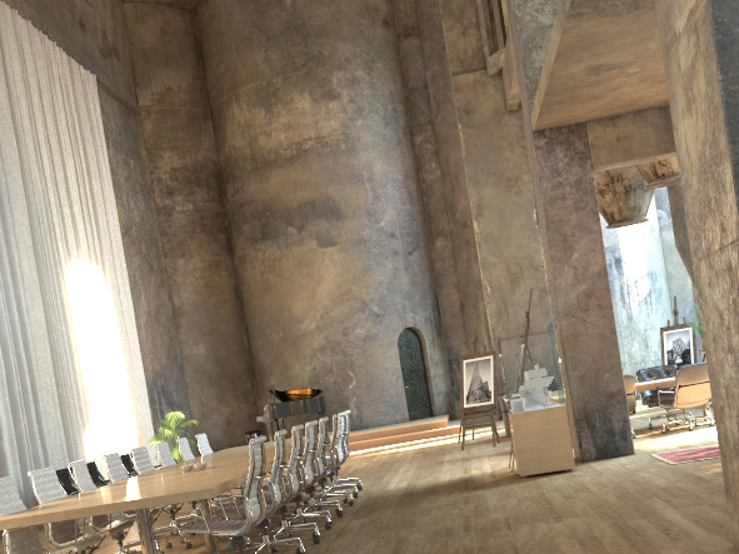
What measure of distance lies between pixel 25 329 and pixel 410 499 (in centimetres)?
811

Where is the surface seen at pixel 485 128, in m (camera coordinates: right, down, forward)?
(2.04, -2.57, 20.24)

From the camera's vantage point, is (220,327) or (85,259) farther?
(220,327)

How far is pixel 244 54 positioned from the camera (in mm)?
27690

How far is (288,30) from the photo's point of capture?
27.4m

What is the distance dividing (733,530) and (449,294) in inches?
878

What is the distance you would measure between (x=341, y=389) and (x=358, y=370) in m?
0.60

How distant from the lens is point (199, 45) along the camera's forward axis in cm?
2941

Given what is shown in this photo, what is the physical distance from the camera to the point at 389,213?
2742 cm

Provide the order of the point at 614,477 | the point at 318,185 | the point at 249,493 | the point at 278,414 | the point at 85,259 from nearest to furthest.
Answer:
the point at 249,493, the point at 614,477, the point at 85,259, the point at 278,414, the point at 318,185

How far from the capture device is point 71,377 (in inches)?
734

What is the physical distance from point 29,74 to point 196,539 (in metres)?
11.5

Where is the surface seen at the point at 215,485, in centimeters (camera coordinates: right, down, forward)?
(-101, 136, 706)

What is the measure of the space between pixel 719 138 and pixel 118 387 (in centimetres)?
1725

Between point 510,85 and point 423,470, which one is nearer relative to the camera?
point 423,470

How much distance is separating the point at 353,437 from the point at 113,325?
19.6ft

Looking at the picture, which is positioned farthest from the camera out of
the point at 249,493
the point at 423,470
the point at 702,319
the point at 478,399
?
the point at 478,399

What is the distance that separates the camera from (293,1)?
27.4 metres

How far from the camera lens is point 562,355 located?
13278 mm

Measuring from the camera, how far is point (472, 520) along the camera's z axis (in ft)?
29.8

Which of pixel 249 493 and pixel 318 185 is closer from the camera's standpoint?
pixel 249 493

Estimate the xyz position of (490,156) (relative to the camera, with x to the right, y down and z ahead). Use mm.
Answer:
(2130, -2073, 20188)

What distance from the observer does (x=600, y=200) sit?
22193mm
